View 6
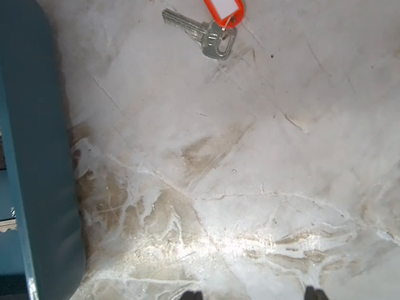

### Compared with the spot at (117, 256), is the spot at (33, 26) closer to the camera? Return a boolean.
true

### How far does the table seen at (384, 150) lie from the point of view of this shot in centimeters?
18.9cm

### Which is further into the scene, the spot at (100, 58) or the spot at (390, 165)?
the spot at (100, 58)

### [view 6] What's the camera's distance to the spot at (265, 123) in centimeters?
20.5cm

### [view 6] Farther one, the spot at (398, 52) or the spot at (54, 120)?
the spot at (54, 120)

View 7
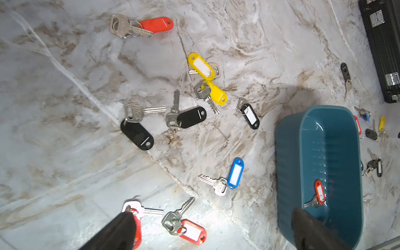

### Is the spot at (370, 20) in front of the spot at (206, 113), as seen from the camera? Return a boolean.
false

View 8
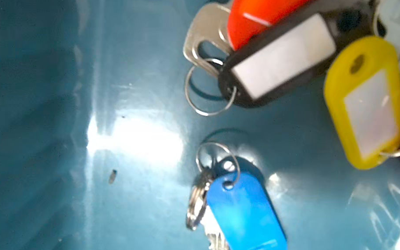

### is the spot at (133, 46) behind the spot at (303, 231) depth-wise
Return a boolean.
false

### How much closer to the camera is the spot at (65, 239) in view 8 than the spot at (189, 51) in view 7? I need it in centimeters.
13.9cm

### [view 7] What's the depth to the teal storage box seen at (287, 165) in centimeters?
27.9cm

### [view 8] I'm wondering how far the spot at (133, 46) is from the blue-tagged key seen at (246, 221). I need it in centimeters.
7.4cm

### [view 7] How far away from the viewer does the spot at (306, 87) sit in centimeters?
34.9cm

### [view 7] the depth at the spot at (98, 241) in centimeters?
7.6cm

